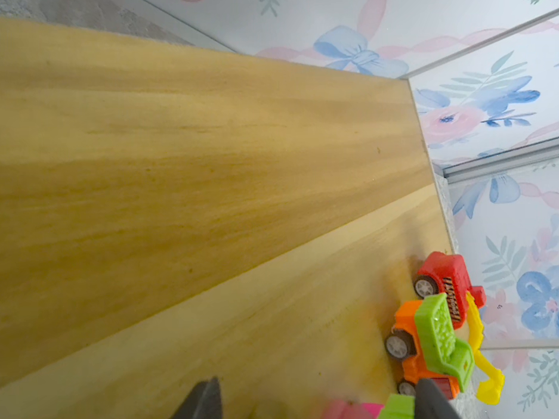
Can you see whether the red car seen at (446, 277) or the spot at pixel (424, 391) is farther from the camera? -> Depth comparison of the red car seen at (446, 277) and the spot at pixel (424, 391): the farther is the red car seen at (446, 277).
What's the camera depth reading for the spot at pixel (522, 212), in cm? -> Along the camera's viewing axis, the spot at pixel (522, 212) is 78.4 centimetres out.
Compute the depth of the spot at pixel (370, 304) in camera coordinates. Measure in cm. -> From where the picture was taken, the spot at pixel (370, 304) is about 20.4 centimetres away.
